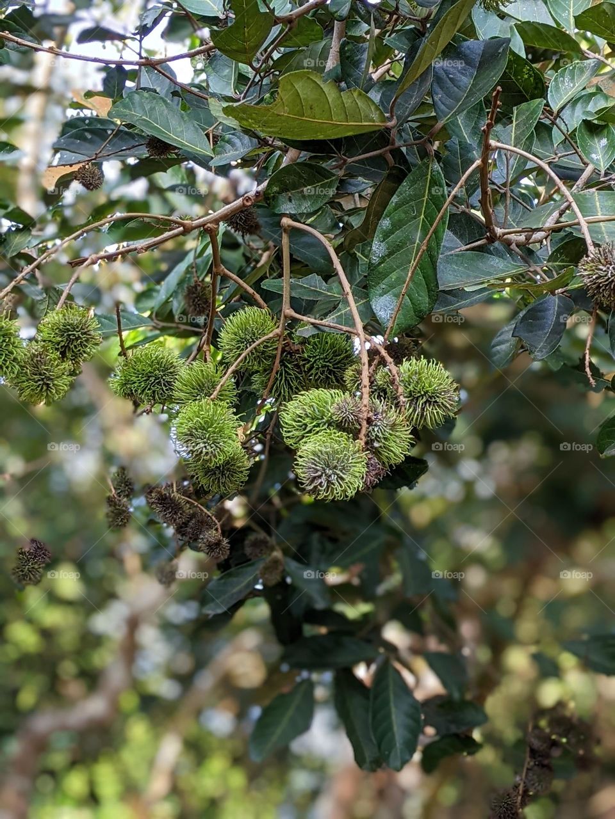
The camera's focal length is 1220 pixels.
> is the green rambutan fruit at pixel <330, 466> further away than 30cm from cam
yes
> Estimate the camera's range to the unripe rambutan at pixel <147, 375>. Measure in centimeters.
81.9cm
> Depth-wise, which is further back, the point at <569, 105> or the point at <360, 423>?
the point at <569, 105>
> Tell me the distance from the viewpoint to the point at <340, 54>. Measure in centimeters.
86.3cm
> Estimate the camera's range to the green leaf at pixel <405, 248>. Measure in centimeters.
80.6cm
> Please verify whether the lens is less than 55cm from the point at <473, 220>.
no
